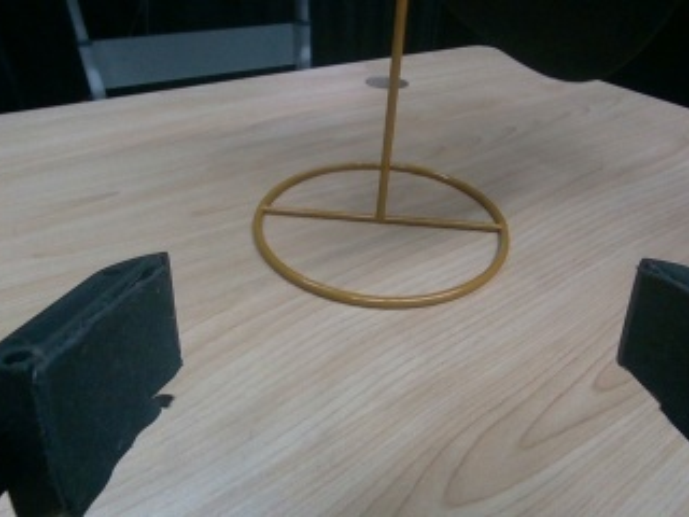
The spot at pixel (136, 235) has a depth from the camera of 0.286 m.
The Euclidean distance from the spot at pixel (442, 216) to the spot at pixel (647, 347) measures 0.232 m.
distance from the spot at pixel (231, 386) to the spot at pixel (586, 294) is roughly 0.191 m
The distance separating the spot at pixel (509, 212) and the spot at pixel (136, 235) is roughly 0.242 m.
The camera is separated from the spot at pixel (231, 386) by 0.199 m.
Looking through the camera, the spot at pixel (509, 212) is about 0.318 m away.
The depth at the spot at pixel (442, 216) is 0.310 m.
